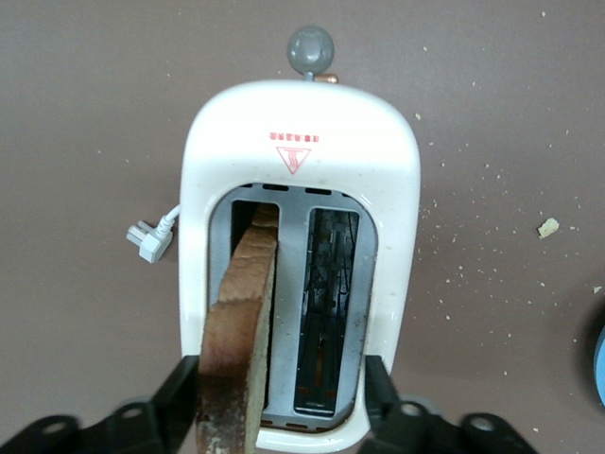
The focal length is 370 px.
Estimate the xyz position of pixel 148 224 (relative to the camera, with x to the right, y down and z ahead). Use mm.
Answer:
(-158, -6, 369)

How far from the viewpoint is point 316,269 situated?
0.688 feet

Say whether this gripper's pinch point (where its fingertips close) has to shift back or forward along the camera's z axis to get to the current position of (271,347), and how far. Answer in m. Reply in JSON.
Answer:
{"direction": "forward", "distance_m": 0.051}

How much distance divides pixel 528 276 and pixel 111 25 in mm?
450

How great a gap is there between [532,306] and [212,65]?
1.245ft

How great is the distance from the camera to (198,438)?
0.453ft

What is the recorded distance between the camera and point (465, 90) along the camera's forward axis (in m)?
0.312

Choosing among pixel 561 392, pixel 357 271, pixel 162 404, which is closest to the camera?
pixel 162 404

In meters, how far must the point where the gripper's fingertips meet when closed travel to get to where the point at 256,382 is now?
0.013

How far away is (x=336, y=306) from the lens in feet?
0.691

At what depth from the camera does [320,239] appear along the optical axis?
204 mm

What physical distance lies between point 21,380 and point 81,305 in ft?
0.464

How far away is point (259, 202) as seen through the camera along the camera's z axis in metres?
0.212

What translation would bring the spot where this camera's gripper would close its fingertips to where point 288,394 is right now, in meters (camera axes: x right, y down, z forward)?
(0.000, 0.038, 0.058)

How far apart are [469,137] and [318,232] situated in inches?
7.85

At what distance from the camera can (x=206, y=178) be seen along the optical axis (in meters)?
0.184

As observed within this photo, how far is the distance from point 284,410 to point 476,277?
231 mm

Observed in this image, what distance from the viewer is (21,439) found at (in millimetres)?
98

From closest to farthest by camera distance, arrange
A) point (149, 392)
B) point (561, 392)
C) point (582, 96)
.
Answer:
point (582, 96) → point (561, 392) → point (149, 392)

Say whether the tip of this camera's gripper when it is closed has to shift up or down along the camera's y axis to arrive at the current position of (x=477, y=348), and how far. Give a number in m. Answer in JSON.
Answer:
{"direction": "down", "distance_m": 0.059}

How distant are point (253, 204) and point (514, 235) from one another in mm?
261

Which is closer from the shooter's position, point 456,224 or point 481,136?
point 481,136

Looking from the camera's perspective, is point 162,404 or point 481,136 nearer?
point 162,404

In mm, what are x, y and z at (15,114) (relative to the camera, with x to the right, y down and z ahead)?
(-281, -112, 352)

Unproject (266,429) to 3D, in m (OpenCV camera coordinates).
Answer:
(-0.024, 0.122, 0.223)

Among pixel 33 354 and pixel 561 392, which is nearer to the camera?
pixel 561 392

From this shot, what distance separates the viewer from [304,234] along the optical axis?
0.195 meters
